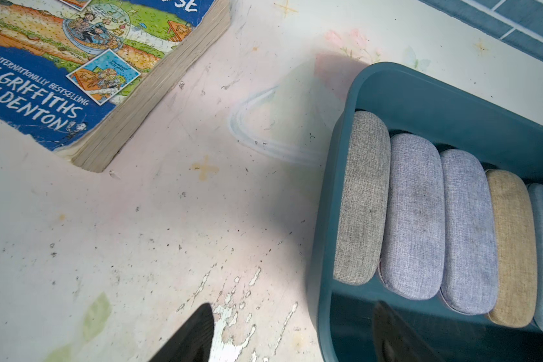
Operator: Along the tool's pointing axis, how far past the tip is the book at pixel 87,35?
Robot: 0.148 metres
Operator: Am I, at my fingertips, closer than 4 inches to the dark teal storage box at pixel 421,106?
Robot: no
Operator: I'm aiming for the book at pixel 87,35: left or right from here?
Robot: left
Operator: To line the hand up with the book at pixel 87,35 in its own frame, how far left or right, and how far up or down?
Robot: 0.170 metres to the left, 0.106 metres up
